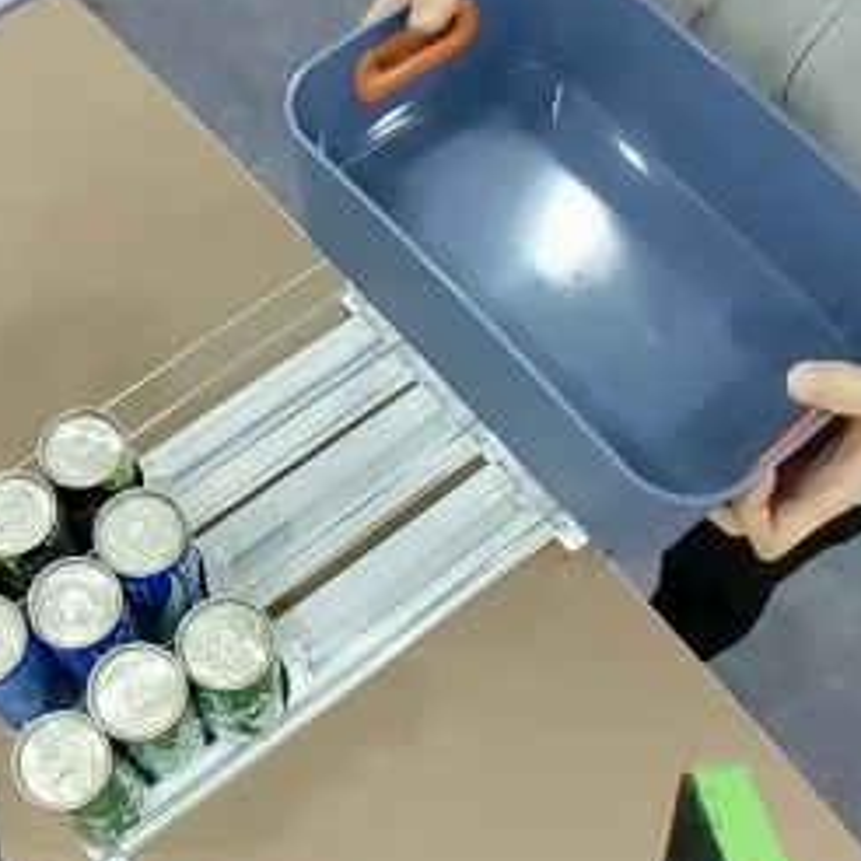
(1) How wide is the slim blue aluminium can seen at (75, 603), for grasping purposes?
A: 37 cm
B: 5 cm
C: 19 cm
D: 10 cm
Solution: B
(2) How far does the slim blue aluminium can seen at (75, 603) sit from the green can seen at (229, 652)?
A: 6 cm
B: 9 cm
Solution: B
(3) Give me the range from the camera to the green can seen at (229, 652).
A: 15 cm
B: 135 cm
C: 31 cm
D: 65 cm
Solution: D
